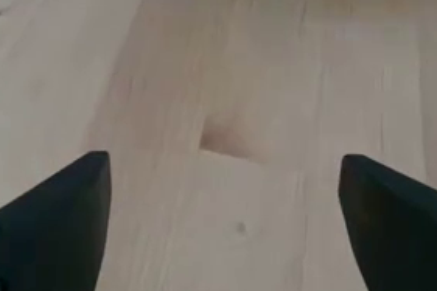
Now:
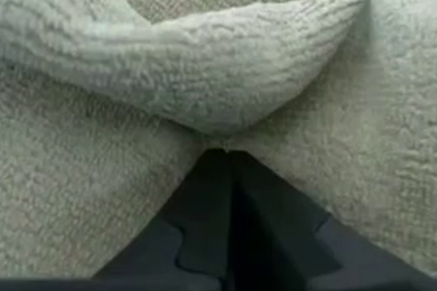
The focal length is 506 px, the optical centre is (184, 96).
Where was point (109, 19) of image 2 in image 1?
out of view
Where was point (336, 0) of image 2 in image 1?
out of view
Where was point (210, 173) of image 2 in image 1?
on the gripper
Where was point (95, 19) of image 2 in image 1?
out of view
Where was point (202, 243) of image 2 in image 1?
on the gripper
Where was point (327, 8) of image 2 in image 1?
out of view
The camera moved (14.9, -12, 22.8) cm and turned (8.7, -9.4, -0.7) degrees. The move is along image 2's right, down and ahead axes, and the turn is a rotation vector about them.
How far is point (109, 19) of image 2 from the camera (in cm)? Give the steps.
Match in image 1: out of view, so can't triangulate
Estimated depth ≈ 9.6 cm
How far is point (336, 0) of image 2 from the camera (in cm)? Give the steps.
Match in image 1: out of view, so can't triangulate
Estimated depth ≈ 10.4 cm
